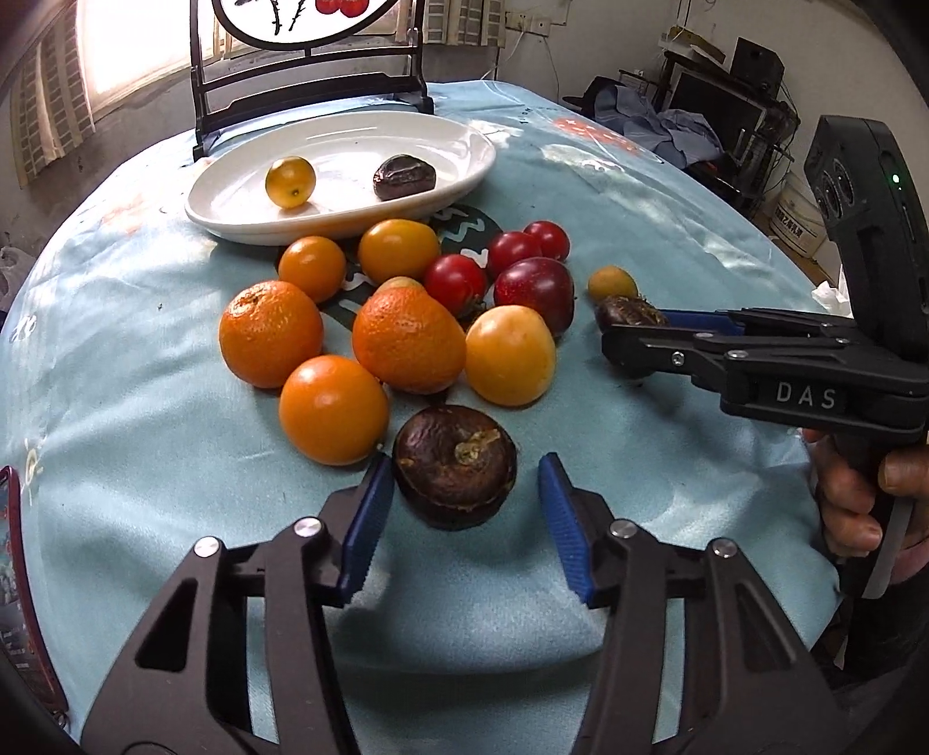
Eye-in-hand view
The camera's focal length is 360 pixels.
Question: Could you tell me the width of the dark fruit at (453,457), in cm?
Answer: about 4.0cm

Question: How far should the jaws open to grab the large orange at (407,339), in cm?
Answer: about 4.3cm

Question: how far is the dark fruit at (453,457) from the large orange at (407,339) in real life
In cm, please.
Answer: about 4.2cm

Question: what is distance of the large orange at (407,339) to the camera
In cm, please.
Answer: about 11.9cm

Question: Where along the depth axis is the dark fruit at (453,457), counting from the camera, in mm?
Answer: about 111mm

